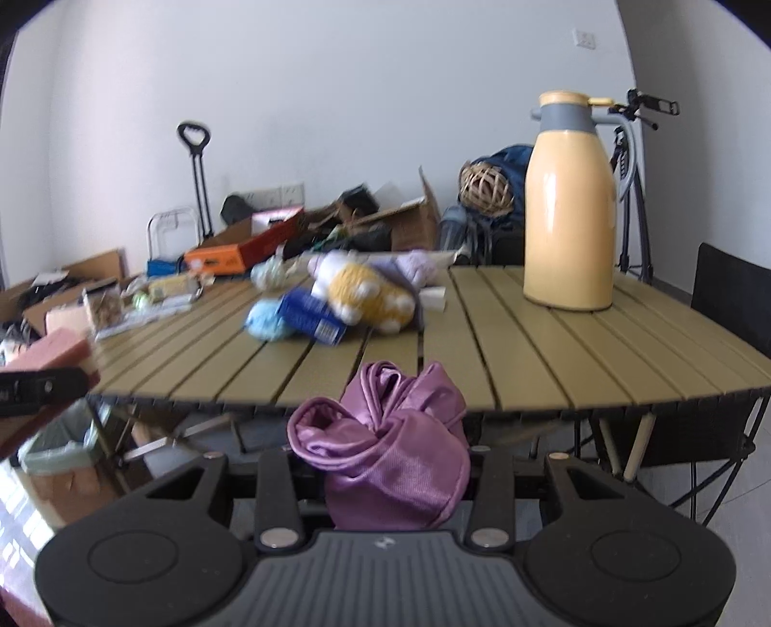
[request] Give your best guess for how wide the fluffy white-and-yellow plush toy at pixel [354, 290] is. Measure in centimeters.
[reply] Somewhere near 6.3 cm.
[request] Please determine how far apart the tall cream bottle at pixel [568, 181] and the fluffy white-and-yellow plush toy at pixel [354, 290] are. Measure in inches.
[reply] Best guess: 12.3 in.
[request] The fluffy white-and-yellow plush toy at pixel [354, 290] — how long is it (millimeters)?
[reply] I make the fluffy white-and-yellow plush toy at pixel [354, 290] about 137 mm.
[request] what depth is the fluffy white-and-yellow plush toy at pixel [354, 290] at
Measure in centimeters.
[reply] Roughly 35.7 cm.
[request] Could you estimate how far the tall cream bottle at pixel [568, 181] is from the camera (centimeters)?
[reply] It's about 38.5 cm away.
